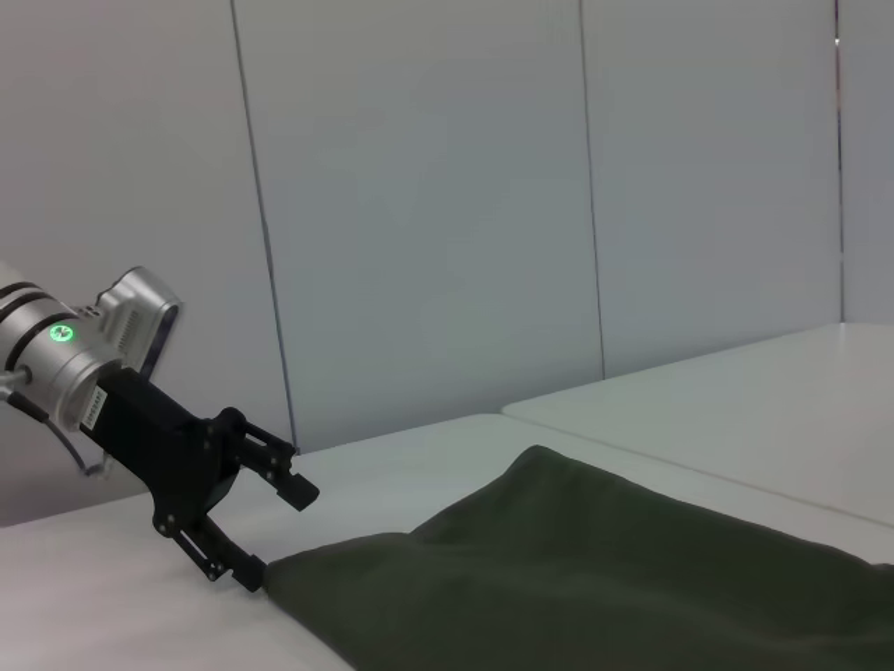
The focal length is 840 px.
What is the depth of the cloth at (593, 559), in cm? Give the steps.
Physical size: about 34.3 cm
Edges: (284, 559), (858, 559)
Size in the image = 858 - 284 = 574 px
Depth = focal length * physical size / size in the image = 840 * 34.3 / 574 = 50.2 cm
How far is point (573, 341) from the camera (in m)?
1.028
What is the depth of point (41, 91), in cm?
75.5
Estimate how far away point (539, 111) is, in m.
0.964
